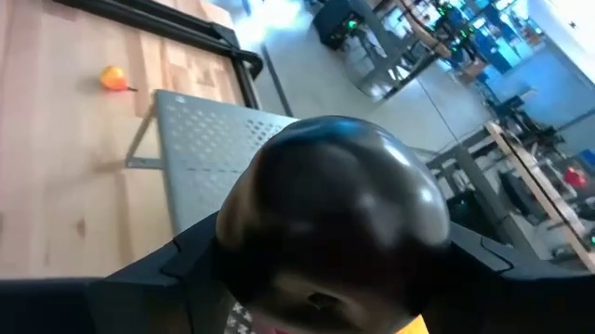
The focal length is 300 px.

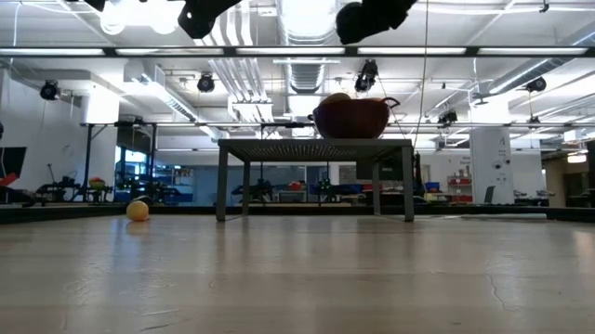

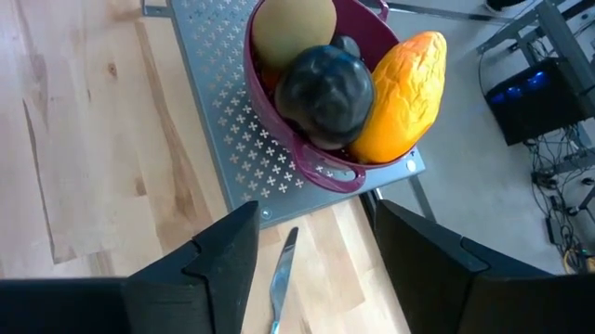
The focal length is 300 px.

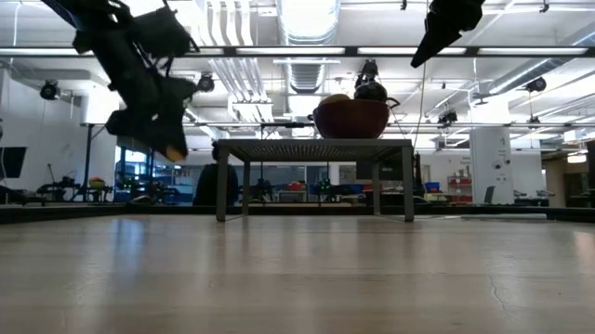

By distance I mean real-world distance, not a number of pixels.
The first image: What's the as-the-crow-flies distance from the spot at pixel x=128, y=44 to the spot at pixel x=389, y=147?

21.8 inches

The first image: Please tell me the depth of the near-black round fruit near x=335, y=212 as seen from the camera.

2.7 inches

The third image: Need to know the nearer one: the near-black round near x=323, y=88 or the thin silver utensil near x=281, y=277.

the near-black round

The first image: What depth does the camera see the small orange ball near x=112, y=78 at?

16.6 inches

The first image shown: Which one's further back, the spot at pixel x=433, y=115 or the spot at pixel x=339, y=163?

the spot at pixel x=433, y=115

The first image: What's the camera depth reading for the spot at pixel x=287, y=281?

2.9 inches

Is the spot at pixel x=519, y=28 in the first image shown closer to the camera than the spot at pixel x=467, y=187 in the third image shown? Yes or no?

no

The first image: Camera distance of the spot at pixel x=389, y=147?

3.0 inches

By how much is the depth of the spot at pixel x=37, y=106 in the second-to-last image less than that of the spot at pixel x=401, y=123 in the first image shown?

126.9 inches

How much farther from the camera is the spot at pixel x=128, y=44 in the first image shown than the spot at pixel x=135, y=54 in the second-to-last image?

5.2 inches

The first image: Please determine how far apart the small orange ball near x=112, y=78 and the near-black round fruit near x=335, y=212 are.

18.1 inches

